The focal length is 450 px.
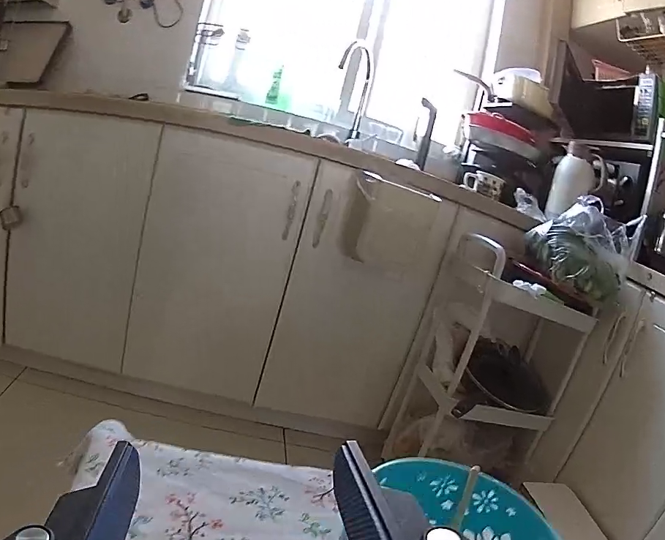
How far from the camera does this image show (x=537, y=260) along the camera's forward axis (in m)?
1.01

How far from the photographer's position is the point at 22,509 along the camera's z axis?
0.62m

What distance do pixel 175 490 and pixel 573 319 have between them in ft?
3.07

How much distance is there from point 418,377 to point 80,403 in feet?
2.92

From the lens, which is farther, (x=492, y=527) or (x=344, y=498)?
(x=492, y=527)

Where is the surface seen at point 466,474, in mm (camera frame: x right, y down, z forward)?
(86, 118, 244)

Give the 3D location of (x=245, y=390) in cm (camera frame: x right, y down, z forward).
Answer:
(-22.8, 32.0, 115.1)

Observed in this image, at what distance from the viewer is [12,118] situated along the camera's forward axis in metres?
0.86

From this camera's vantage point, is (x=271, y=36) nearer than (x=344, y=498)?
No

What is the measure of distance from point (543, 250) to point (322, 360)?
627 mm

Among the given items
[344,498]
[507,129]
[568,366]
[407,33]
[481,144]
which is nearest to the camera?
[344,498]

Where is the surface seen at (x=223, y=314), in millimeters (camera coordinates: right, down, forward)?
(-269, 108, 1087)

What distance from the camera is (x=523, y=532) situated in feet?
0.70

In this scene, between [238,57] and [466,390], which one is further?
[238,57]

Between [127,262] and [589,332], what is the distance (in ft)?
3.76

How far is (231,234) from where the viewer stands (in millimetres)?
1040

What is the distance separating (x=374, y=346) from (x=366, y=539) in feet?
3.62

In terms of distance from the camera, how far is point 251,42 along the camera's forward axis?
1470 millimetres

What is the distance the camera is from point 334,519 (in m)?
0.38

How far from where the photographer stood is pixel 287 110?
1.54m

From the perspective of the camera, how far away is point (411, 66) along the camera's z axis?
1.61 metres

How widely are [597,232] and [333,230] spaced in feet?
2.12

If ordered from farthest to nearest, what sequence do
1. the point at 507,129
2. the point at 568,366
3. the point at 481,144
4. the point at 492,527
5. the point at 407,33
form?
the point at 407,33
the point at 481,144
the point at 507,129
the point at 568,366
the point at 492,527
